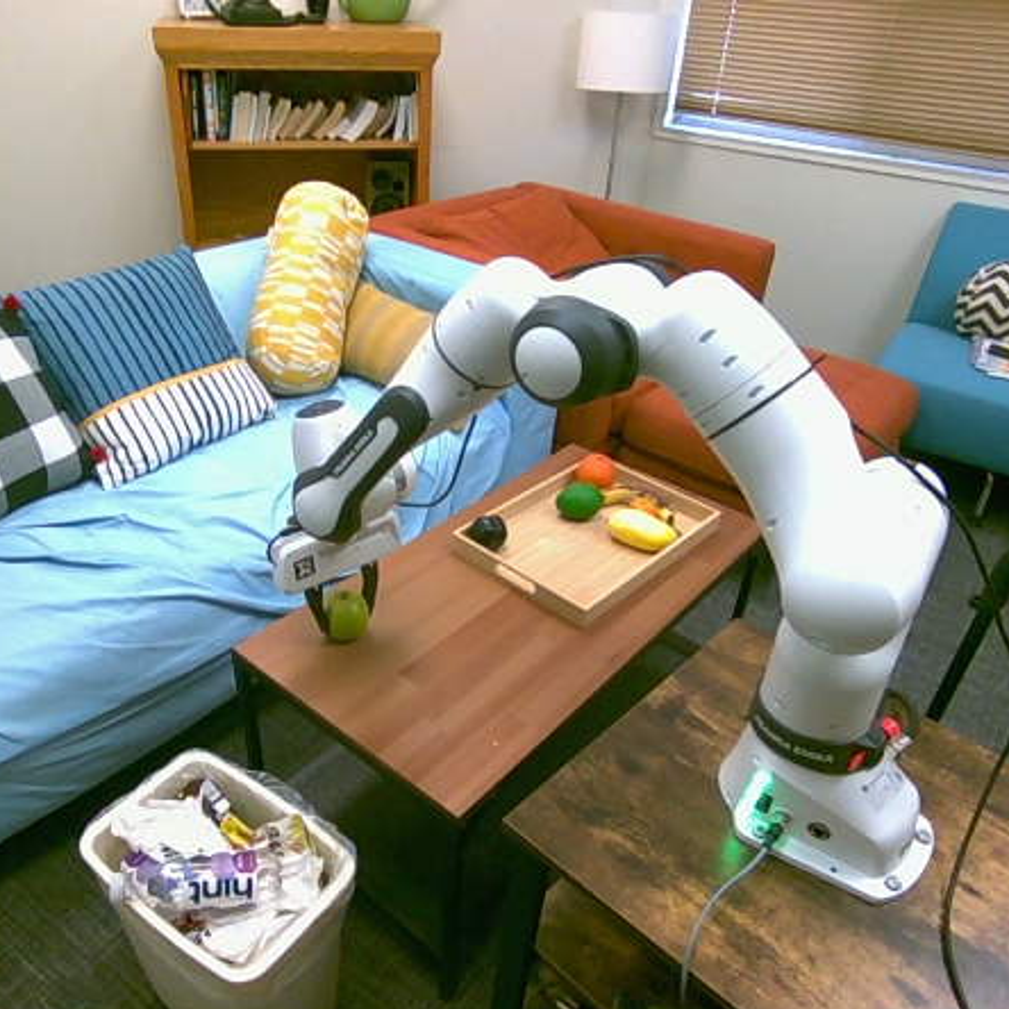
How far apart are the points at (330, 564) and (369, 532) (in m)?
0.073
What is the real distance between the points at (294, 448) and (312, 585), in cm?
20.7
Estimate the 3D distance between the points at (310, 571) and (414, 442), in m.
0.337
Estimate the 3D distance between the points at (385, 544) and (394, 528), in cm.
2.8
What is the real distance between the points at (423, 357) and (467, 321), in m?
0.071
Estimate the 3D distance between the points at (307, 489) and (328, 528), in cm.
5.3
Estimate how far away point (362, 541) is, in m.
1.300
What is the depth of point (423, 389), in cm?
97.9
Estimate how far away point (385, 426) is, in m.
1.002
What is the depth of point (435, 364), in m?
0.971
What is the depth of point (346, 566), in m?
1.301
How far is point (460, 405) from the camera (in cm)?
98.5
